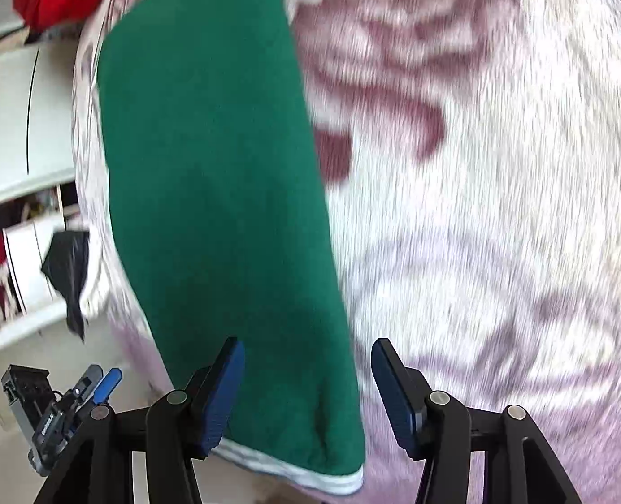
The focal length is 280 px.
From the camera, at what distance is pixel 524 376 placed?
0.534ft

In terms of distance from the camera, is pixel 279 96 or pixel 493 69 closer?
pixel 493 69

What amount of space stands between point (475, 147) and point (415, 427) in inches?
6.33

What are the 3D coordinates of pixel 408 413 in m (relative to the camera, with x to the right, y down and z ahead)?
(0.031, 0.050, 0.072)

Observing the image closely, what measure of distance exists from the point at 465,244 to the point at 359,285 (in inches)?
3.51

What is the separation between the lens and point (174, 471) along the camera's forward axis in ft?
0.144

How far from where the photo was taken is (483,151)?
14.3 centimetres

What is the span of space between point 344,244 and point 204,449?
0.580 feet

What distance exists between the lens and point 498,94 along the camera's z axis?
0.404ft

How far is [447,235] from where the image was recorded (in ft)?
0.565

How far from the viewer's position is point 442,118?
0.490ft

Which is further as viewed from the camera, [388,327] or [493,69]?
[388,327]

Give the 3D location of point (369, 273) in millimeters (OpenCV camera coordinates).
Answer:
(46, 16, 211)

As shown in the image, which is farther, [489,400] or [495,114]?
[489,400]

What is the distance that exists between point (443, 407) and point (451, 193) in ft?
0.454

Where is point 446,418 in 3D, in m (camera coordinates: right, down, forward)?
(0.040, 0.048, 0.063)

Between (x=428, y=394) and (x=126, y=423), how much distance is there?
0.330ft

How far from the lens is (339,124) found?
186 millimetres

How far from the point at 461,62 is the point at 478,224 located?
110 mm

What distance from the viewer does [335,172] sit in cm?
20.0

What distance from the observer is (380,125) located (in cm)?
17.2
